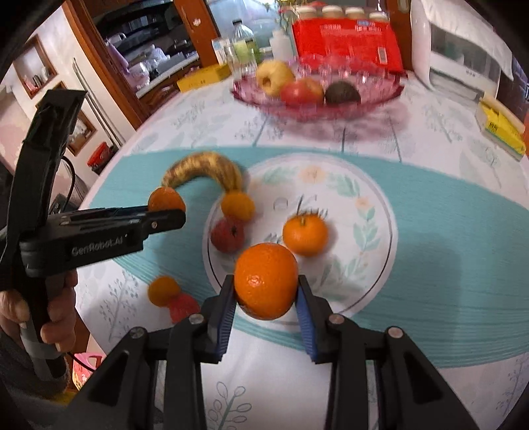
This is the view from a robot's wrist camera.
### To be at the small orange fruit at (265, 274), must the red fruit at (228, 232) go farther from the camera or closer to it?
Closer.

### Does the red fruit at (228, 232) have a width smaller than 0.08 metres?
Yep.

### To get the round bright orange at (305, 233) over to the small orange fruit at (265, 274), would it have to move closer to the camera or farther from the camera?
Closer.

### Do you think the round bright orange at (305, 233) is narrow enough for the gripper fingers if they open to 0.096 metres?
Yep.

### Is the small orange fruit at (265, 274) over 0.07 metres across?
Nope.

